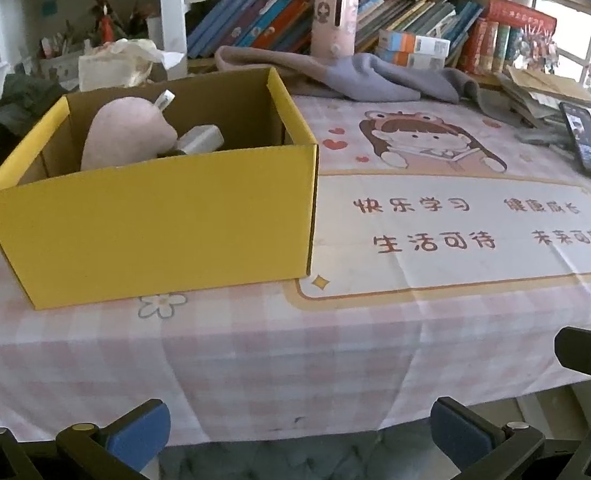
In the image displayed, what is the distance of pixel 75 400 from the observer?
1.008ft

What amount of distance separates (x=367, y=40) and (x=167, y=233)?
698 mm

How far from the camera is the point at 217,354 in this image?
288 mm

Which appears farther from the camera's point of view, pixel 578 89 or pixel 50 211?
pixel 578 89

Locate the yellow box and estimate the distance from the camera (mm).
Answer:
(149, 234), 266 mm

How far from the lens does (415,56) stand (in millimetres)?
753

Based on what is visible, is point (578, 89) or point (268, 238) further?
point (578, 89)

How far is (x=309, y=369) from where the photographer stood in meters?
0.312

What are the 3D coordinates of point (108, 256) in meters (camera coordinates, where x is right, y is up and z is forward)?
(-0.135, -0.009, 0.269)

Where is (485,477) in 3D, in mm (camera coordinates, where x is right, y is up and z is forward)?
(38, -45, 63)

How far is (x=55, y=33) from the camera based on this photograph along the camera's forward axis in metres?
0.794

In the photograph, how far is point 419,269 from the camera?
341 millimetres

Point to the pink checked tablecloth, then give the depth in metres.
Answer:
(246, 364), 0.298 metres

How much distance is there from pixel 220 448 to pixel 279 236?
2.419 feet

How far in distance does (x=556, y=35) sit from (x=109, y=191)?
112.7 cm

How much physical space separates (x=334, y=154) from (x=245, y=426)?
341 millimetres

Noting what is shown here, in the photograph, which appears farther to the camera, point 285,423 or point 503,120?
point 503,120

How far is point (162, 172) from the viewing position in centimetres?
23.9

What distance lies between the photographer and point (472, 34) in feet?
2.569
